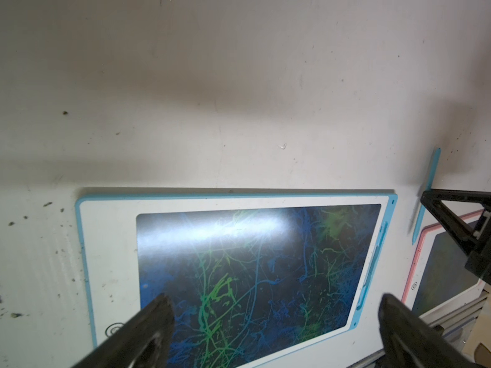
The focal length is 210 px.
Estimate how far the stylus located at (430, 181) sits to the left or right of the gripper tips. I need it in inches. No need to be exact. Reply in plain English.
That's 8 inches right.
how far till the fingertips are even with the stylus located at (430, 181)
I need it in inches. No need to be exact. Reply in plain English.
Close to 7 inches.
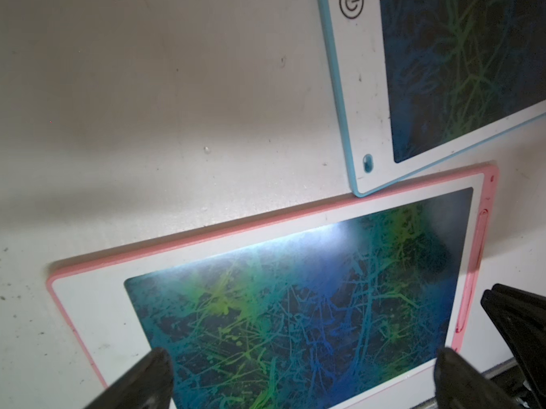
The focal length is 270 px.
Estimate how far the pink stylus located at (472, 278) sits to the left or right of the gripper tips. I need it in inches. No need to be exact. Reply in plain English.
That's 6 inches right.
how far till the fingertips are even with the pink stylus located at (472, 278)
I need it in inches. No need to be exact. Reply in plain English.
Close to 5 inches.
